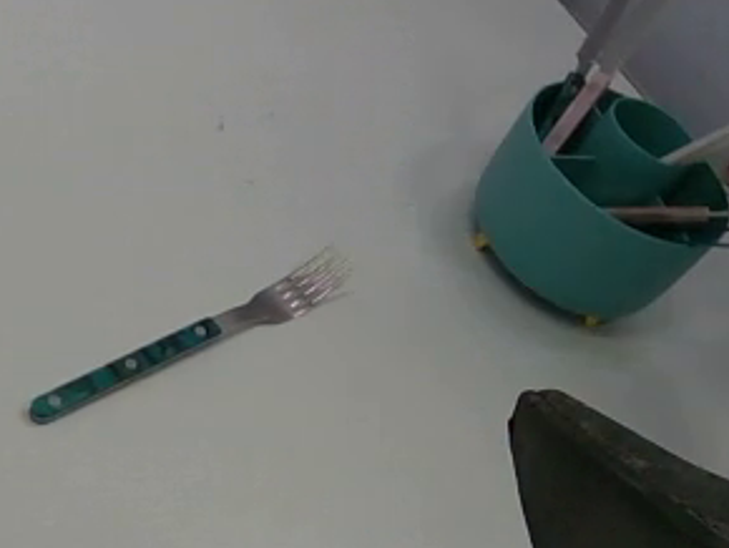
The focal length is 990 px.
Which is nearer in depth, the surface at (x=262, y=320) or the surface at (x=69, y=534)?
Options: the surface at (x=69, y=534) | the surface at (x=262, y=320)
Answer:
the surface at (x=69, y=534)
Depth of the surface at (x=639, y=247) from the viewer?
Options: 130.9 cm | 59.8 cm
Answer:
59.8 cm
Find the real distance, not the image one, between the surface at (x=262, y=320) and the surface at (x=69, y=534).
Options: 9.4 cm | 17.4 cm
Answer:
17.4 cm
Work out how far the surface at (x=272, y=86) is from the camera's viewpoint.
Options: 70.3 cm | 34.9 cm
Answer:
70.3 cm
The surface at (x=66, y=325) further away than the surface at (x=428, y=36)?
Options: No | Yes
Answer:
No
